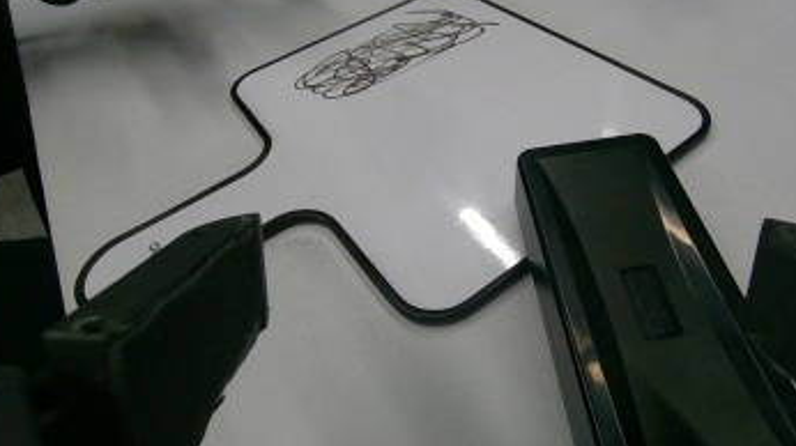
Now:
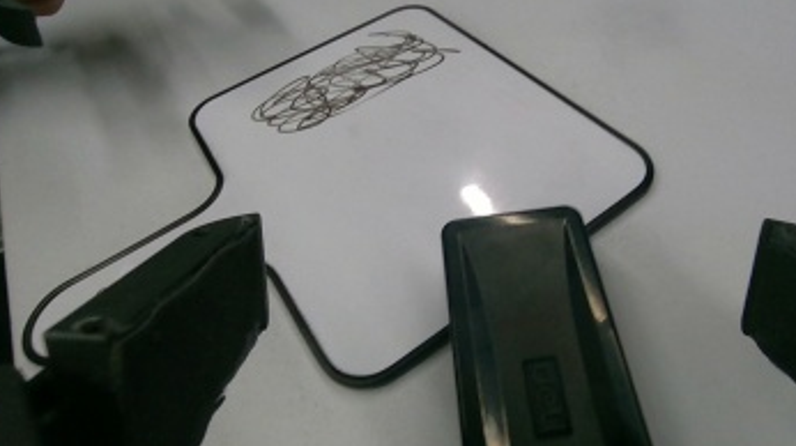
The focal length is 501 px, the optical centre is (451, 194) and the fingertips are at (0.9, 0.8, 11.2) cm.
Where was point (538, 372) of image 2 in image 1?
[636, 281]
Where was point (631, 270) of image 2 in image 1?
[700, 206]
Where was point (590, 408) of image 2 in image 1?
[698, 311]
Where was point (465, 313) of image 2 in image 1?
[554, 229]
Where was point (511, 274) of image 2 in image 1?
[597, 192]
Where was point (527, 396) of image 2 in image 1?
[630, 300]
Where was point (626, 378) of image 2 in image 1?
[732, 285]
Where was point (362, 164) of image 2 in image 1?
[412, 123]
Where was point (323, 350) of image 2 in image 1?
[393, 289]
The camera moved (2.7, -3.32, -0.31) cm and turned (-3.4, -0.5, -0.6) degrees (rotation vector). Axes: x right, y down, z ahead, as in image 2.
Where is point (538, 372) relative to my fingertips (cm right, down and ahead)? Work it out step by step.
Same point in image 1: (636, 281)
Lens distortion: small
Without the rotation = (636, 281) rotated by (3.4, 0.5, 0.6) degrees = (639, 253)
Parallax in y = 253 - 372 = -119 px
Pixels from centre = 253 - 194 = 59 px
Depth = (focal length · move down - pixels from centre · move ahead) / parallax = (501 · (-3.32) - 59 · (-0.31)) / (-119) = (-1663.32 - (-18.29)) / (-119) = -1645.03 / (-119) = 13.8 cm
Right of the camera = (x - centre x) · depth / focal length = (538 - 451) · 13.8 / 501 = 2.4 cm
Down from the camera = (y - centre y) · depth / focal length = (372 - 194) · 13.8 / 501 = 4.9 cm
Offset = (right, down, depth) - fingertips = (2.4, 4.9, 13.8) - (0.9, 0.8, 11.2) = (1.5, 4.1, 2.6) cm
Between the fingers? no
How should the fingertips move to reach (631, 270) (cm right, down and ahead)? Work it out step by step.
Same point in image 1: (700, 206)
Lens distortion: small
Without the rotation = (700, 206) rotated by (3.4, 0.5, 0.6) degrees = (706, 179)
Parallax in y = 179 - 270 = -91 px
Pixels from centre = 179 - 194 = -15 px
Depth = (focal length · move down - pixels from centre · move ahead) / parallax = (501 · (-3.32) - (-15) · (-0.31)) / (-91) = (-1663.32 - 4.65) / (-91) = -1667.97 / (-91) = 18.3 cm
Right of the camera = (x - centre x) · depth / focal length = (631 - 451) · 18.3 / 501 = 6.6 cm
Down from the camera = (y - centre y) · depth / focal length = (270 - 194) · 18.3 / 501 = 2.8 cm
Offset = (right, down, depth) - fingertips = (6.6, 2.8, 18.3) - (0.9, 0.8, 11.2) = (5.7, 2.0, 7.1) cm
Between the fingers? no
